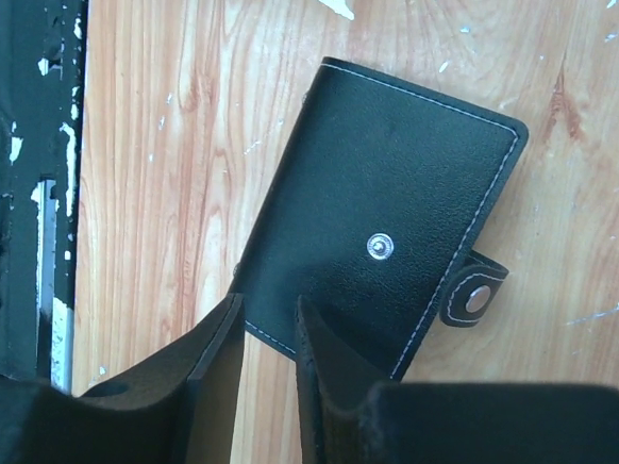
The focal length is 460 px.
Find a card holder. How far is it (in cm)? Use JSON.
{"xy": [399, 158], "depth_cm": 14.7}
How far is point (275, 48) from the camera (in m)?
0.185
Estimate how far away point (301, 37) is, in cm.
18.2
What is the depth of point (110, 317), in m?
0.227
